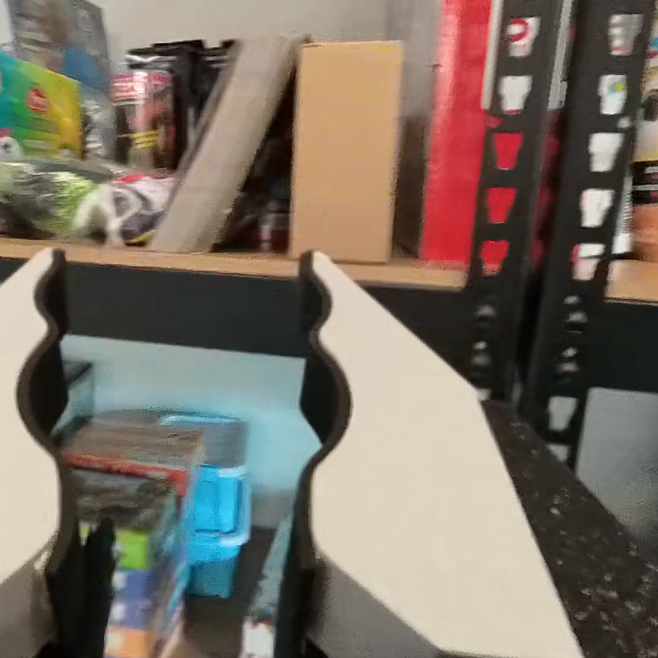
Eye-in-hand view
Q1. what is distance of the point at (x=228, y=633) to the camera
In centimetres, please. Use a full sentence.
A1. In this image, the depth of the point at (x=228, y=633) is roughly 85.1 centimetres.

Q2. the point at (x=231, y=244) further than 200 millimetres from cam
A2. yes

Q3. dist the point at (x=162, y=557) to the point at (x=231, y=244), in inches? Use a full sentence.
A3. Measured in 3D, the distance from the point at (x=162, y=557) to the point at (x=231, y=244) is 13.8 inches.

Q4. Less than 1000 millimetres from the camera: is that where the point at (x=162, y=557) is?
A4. yes

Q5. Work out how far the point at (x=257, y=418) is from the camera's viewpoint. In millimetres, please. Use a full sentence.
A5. The point at (x=257, y=418) lies at roughly 1098 millimetres from the camera.

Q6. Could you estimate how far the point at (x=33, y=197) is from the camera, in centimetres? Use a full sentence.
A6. From the lens, the point at (x=33, y=197) is about 46.0 centimetres away.

